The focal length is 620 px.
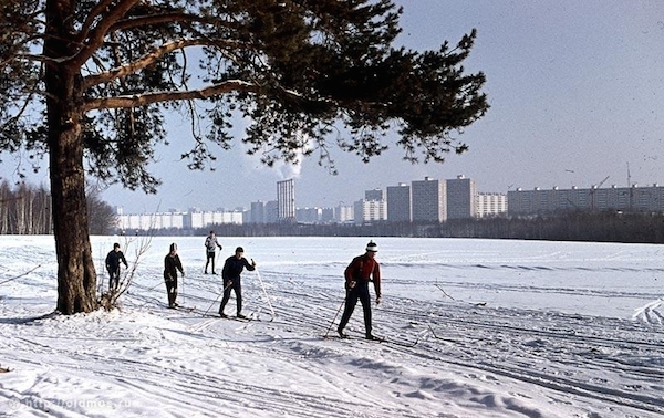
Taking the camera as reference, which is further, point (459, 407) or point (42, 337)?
point (42, 337)

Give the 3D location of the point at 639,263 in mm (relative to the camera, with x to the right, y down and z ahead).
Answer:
(14034, 2503, 28172)

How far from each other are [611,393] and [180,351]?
19.6 feet

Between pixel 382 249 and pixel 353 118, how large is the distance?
30621mm

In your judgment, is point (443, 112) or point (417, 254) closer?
point (443, 112)

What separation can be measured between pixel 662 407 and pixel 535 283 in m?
15.0

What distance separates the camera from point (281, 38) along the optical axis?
9695mm

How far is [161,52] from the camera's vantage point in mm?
12016

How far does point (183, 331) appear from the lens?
1169 centimetres

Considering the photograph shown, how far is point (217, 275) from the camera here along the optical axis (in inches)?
944

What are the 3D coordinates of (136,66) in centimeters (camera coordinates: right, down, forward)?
(-380, -276, 1198)

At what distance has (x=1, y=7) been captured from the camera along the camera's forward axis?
8.72 metres

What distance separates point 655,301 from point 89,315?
548 inches

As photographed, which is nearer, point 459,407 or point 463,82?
point 459,407

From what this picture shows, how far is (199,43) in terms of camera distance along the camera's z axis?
1181cm

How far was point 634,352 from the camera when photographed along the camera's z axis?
31.1 feet

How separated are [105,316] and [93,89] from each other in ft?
18.8

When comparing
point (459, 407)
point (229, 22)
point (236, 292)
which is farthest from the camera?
point (236, 292)

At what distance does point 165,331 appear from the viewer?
37.5 feet

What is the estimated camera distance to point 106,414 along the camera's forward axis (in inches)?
229

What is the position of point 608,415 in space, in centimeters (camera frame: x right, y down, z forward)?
(277, 207, 620)

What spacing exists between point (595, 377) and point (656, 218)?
64149 mm

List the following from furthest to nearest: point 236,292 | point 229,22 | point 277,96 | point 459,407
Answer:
point 236,292
point 277,96
point 229,22
point 459,407
